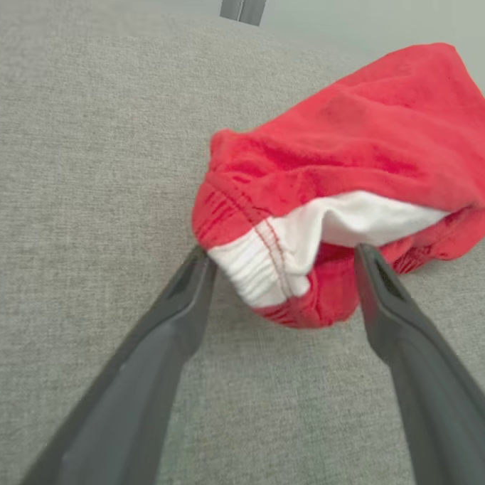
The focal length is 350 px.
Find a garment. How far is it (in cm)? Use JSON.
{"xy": [392, 166], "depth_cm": 14.1}
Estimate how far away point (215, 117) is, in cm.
21.5
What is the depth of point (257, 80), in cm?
26.3
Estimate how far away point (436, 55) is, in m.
0.235
